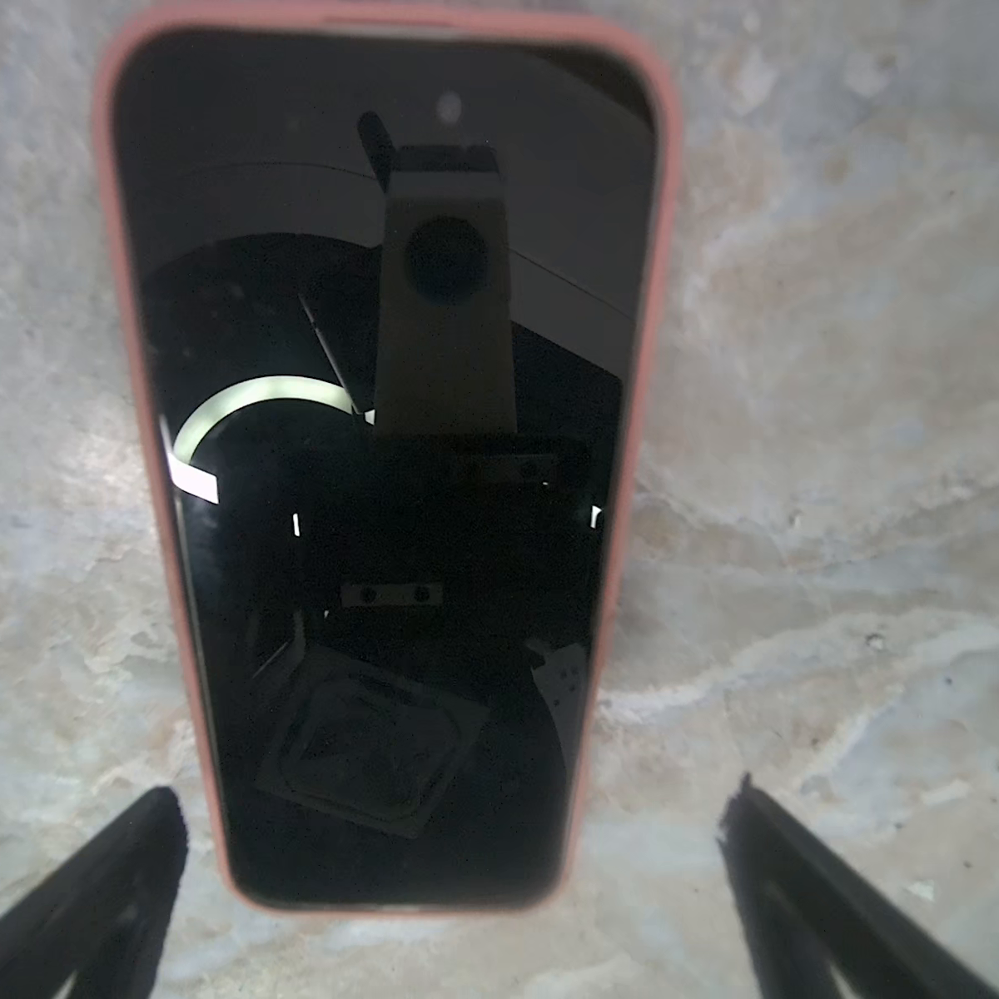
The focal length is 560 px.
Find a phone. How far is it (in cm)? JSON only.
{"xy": [389, 185], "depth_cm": 8.0}
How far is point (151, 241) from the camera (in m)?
0.08
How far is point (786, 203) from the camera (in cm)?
8.4
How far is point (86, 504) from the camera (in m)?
0.10
